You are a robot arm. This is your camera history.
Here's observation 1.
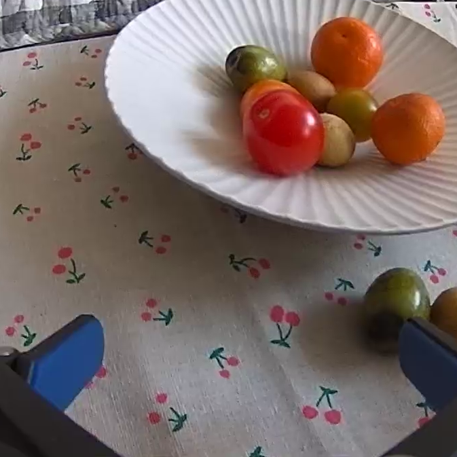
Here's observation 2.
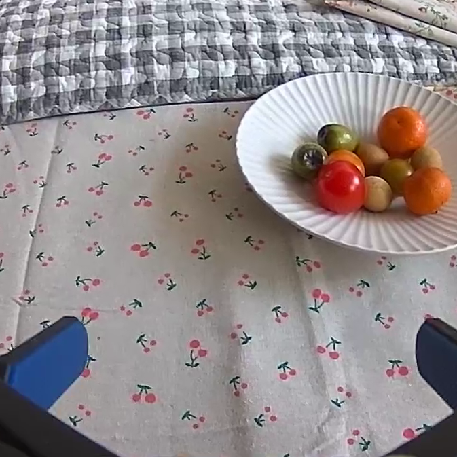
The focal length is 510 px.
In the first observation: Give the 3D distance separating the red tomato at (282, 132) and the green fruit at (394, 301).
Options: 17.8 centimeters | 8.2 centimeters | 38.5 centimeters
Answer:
8.2 centimeters
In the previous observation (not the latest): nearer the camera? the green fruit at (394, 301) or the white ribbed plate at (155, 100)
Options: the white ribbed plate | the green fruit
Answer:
the green fruit
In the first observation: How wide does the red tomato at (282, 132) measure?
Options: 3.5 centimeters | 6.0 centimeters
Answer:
3.5 centimeters
